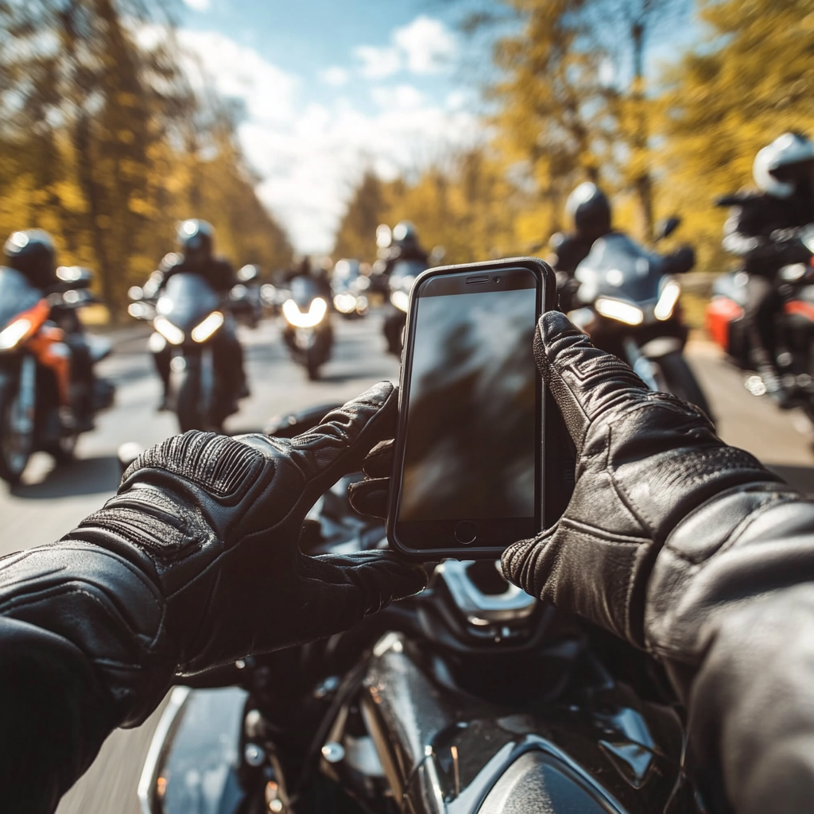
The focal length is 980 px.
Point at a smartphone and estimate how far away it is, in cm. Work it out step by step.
Position in the image: (470, 411)
Edges: (453, 557), (490, 262)
Size in the image = sqrt((490 - 453)^2 + (557 - 262)^2) = 297 px
Actual size ≈ 14.7 cm
Depth = focal length * actual size / size in the image = 980 * 14.7 / 297 = 48.5 cm
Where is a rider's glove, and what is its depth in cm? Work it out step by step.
Position in the image: (622, 485)
Edges: (613, 632), (630, 370)
Size in the image = sqrt((630 - 613)^2 + (632 - 370)^2) = 263 px
Actual size ≈ 10.9 cm
Depth = focal length * actual size / size in the image = 980 * 10.9 / 263 = 40.6 cm
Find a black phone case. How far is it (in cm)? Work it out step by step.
Position in the image: (404, 377)
Edges: (428, 560), (497, 260)
Size in the image = sqrt((497 - 428)^2 + (560 - 260)^2) = 308 px
Actual size ≈ 15.7 cm
Depth = focal length * actual size / size in the image = 980 * 15.7 / 308 = 50.0 cm
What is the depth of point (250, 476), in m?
0.450
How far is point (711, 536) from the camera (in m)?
0.363
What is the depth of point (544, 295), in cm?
50.4
